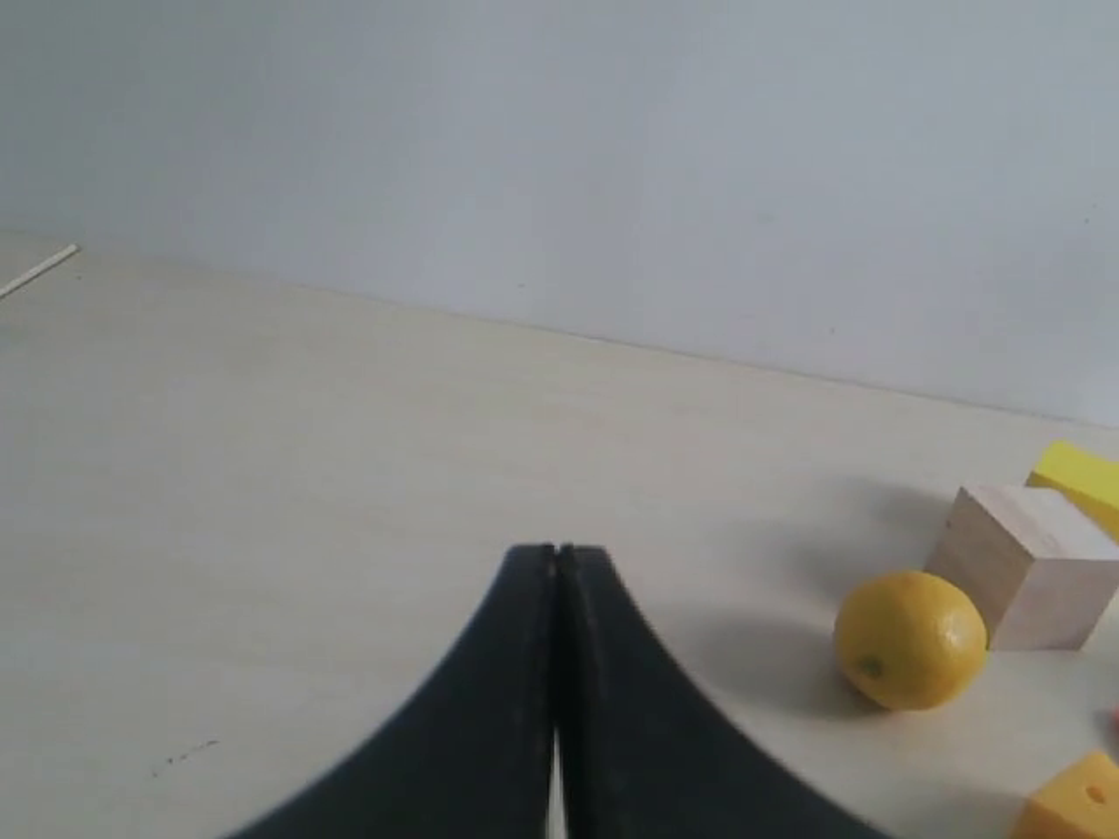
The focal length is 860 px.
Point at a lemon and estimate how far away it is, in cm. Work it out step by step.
Position in the image: (911, 633)
Edges: (910, 570), (910, 708)
Apparent span = 708 − 570 = 138 px
Real span ≈ 5.9 cm
Distance = focal length × real span / apparent span = 860 × 5.9 / 138 = 36.8 cm
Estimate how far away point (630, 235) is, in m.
0.67
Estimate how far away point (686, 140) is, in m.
0.63
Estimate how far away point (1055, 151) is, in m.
0.62
